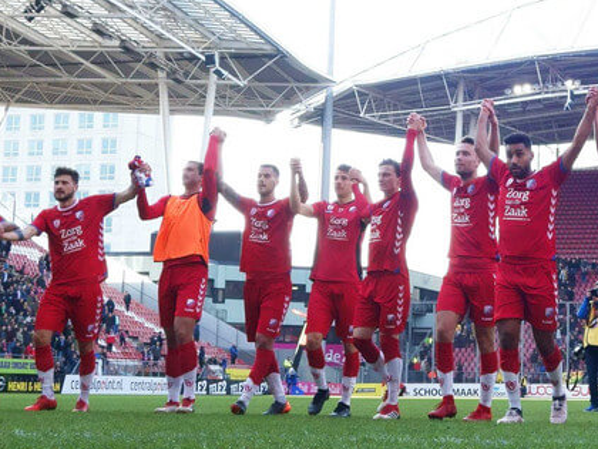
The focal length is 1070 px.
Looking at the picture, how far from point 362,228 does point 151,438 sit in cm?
494

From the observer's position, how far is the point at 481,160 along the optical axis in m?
8.53

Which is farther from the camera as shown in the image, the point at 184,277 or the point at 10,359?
the point at 10,359

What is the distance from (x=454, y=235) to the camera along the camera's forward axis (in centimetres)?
862

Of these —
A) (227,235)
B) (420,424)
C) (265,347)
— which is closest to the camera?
(420,424)

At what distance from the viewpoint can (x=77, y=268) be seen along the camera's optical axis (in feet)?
32.2

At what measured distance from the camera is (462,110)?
3349 cm

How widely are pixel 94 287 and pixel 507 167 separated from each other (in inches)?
154

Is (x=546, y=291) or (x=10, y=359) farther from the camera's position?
(x=10, y=359)

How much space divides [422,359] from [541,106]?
1035 cm

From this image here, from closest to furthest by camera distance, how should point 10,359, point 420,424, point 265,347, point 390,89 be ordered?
point 420,424
point 265,347
point 10,359
point 390,89

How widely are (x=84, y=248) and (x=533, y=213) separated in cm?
408

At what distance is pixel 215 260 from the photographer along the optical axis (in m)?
44.0

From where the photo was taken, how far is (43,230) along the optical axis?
10068mm

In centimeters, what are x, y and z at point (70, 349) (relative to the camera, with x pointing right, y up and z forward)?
(-529, -293, 2589)

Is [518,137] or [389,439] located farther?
[518,137]

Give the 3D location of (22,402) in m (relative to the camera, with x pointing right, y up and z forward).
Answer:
(-3.36, -2.18, 13.63)

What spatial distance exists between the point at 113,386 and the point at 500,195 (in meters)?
16.7

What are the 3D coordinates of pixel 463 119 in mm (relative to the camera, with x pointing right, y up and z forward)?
(5405, 3455, 34750)

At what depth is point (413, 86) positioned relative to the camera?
34.7m

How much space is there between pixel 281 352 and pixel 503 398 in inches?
681

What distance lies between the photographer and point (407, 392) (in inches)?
1071

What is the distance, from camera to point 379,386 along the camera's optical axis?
2773cm
